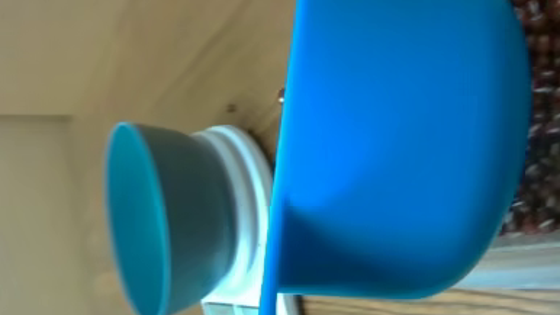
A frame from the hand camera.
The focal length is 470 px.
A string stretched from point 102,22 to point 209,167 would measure 46 centimetres.
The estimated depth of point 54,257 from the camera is 100 centimetres.
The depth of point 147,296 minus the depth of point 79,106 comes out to -60 centimetres.
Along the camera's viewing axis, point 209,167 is 36 centimetres out.
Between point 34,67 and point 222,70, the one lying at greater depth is point 34,67.
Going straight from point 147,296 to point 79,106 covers 71 centimetres.
